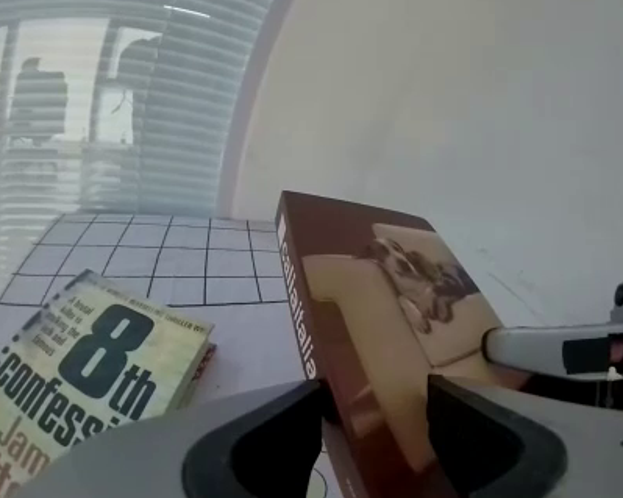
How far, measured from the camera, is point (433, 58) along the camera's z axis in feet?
1.18

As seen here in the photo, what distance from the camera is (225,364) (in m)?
0.22

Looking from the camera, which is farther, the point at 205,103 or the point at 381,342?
the point at 205,103

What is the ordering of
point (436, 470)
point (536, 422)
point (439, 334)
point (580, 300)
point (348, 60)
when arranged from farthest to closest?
point (348, 60)
point (580, 300)
point (439, 334)
point (436, 470)
point (536, 422)

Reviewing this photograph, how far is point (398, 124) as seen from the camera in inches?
17.26

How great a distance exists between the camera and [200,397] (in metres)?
0.18

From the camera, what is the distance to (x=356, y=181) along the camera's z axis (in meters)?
0.51

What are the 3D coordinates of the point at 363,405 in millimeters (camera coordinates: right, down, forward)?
(18, 62, 80)

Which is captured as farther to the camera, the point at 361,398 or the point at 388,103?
the point at 388,103

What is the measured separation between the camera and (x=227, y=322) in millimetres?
264

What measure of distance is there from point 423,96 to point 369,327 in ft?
1.55

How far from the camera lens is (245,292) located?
1.021 ft

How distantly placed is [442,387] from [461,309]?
0.235 feet

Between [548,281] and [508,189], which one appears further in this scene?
[508,189]

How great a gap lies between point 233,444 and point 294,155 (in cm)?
45.0

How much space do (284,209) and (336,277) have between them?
0.188ft

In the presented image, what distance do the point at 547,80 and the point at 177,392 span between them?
539mm

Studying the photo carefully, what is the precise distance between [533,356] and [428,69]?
519 millimetres

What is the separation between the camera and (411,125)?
0.41 meters

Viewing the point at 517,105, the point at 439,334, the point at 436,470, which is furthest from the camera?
the point at 517,105

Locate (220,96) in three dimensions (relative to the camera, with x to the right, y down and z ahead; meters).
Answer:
(-0.164, -0.259, 0.375)

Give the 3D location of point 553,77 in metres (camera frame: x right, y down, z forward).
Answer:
(0.302, -0.249, 0.173)

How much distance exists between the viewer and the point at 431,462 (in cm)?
6.5
